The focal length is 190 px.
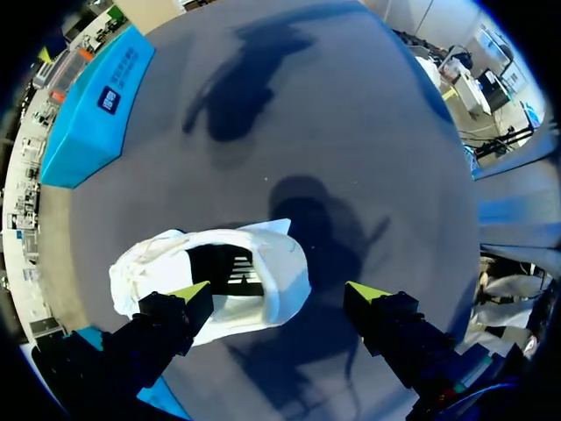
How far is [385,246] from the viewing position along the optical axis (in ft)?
0.653

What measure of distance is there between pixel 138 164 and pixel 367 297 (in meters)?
0.353

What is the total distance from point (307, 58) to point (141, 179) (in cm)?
34.0

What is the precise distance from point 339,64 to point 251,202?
0.270 metres

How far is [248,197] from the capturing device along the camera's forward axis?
8.60 inches

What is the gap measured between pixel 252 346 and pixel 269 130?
11.46 inches

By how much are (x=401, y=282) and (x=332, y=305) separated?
0.099 m

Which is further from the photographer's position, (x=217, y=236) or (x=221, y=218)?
(x=221, y=218)

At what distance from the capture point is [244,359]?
0.673 ft

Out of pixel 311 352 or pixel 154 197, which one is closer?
pixel 311 352

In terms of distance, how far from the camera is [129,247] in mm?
233

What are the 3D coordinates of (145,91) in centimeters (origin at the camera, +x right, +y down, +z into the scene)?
(-29.5, -27.2, 25.8)

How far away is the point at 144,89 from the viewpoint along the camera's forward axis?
0.259 m

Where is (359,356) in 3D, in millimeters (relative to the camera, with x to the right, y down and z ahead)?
(116, 204, 190)

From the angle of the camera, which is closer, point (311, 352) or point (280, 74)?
point (311, 352)

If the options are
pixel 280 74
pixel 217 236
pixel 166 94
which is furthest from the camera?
pixel 166 94

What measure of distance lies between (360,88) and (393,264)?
0.845 ft

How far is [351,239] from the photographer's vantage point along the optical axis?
0.204m

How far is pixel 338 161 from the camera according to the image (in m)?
0.211

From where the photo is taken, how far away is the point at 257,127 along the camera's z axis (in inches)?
8.82

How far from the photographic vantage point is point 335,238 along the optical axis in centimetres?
20.6

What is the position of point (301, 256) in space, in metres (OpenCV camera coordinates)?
(0.016, 0.029, 0.128)

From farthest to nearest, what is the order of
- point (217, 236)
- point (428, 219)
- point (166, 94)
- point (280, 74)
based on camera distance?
point (166, 94) > point (280, 74) > point (428, 219) > point (217, 236)
